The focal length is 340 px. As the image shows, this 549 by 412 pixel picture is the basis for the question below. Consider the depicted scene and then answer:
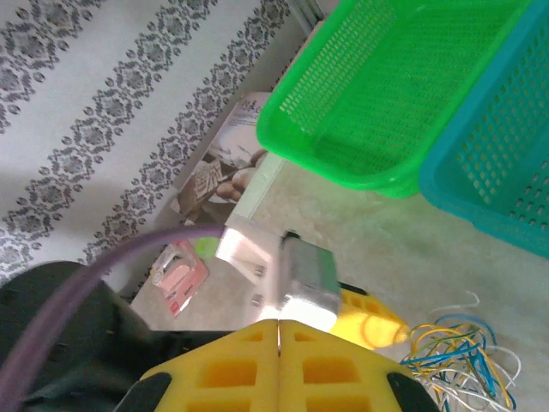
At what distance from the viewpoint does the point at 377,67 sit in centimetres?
52.2

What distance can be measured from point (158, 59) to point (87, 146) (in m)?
0.196

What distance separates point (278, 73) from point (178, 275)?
49.0 centimetres

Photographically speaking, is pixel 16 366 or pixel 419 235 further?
pixel 419 235

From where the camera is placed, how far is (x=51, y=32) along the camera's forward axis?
49.1cm

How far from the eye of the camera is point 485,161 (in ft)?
1.009

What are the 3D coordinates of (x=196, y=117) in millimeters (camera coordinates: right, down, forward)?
(-157, -184, 672)

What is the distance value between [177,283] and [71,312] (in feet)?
1.458

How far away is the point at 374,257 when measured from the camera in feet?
1.278

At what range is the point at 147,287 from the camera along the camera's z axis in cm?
62.6

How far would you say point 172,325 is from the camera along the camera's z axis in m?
0.536

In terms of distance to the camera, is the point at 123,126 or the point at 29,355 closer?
the point at 29,355

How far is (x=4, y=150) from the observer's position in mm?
499

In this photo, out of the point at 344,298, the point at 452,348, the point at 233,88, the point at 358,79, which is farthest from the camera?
the point at 233,88

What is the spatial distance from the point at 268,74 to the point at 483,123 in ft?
1.775

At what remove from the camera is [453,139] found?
284 millimetres

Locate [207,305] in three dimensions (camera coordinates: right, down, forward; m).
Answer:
(-0.103, 0.145, 0.512)
